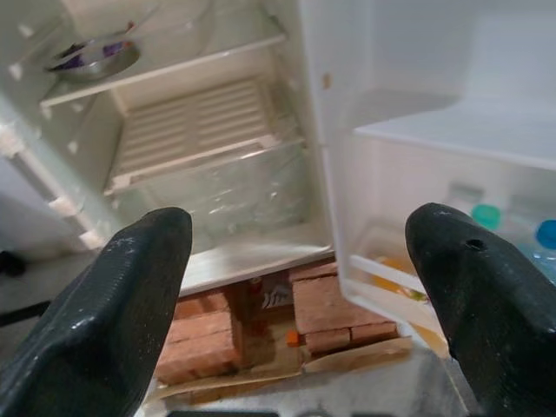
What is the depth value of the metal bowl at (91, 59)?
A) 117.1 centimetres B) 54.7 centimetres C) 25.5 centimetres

B) 54.7 centimetres

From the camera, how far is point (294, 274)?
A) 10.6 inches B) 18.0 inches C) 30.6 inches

C) 30.6 inches

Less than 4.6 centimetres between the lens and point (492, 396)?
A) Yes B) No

B) No

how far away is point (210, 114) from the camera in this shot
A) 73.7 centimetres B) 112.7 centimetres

A) 73.7 centimetres

